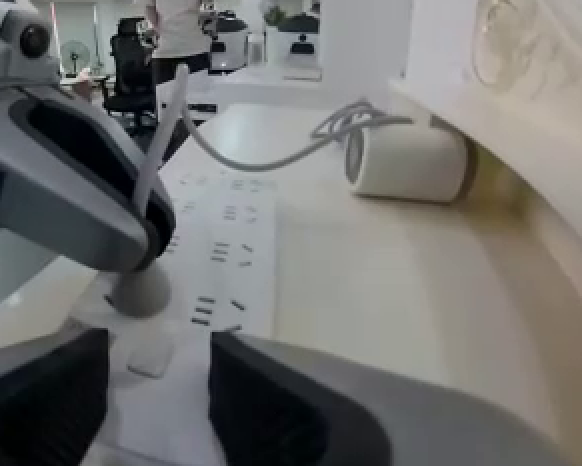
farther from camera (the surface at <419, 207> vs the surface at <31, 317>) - the surface at <419, 207>
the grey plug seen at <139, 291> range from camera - 0.13 m
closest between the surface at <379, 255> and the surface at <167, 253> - the surface at <167, 253>
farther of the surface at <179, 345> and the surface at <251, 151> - the surface at <251, 151>
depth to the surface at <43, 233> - 0.08 m
